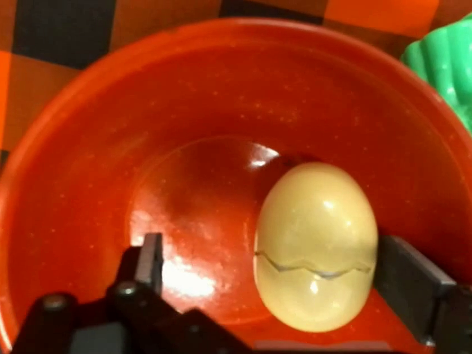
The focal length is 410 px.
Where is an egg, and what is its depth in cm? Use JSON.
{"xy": [315, 243], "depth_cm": 14.5}
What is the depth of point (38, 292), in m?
0.16
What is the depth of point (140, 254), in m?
0.14
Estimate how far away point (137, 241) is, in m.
0.19
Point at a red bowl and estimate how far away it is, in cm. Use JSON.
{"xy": [237, 97], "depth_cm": 14.7}
